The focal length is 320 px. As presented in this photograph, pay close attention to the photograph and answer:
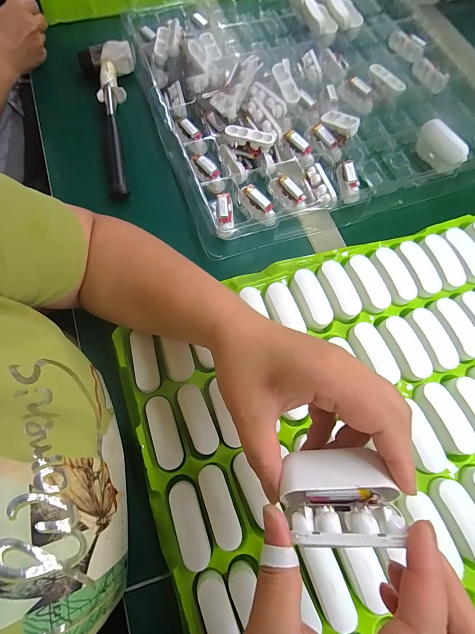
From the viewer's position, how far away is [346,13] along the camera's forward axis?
1.706ft

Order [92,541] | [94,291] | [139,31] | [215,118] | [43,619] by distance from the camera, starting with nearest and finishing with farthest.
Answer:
[43,619]
[92,541]
[94,291]
[215,118]
[139,31]

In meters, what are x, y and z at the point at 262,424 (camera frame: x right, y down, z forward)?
(0.012, 0.068, 0.199)

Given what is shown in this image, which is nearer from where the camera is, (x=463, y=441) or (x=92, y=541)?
(x=92, y=541)

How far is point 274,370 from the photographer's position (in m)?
0.197

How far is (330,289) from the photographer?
1.189 ft

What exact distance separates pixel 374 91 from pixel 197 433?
53.2cm

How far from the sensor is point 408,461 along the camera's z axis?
0.182 meters

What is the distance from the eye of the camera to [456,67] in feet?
1.697

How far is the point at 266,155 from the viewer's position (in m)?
0.435

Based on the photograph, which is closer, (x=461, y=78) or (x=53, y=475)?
(x=53, y=475)

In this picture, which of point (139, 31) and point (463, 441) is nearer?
point (463, 441)

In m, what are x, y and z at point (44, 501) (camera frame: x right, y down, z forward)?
(-0.135, 0.127, 0.199)

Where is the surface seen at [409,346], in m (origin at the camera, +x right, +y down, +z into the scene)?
(0.163, 0.031, 0.341)

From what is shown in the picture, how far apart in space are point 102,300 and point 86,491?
16.2cm

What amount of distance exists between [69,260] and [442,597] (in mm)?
308

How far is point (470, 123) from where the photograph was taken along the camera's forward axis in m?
0.501

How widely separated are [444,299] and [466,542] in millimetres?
220

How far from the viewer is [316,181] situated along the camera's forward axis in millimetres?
433

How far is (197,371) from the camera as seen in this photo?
1.050 ft

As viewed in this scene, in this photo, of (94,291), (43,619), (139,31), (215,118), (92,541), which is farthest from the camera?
(139,31)

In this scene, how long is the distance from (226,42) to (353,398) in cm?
59.6

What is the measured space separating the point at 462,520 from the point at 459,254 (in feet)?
0.863
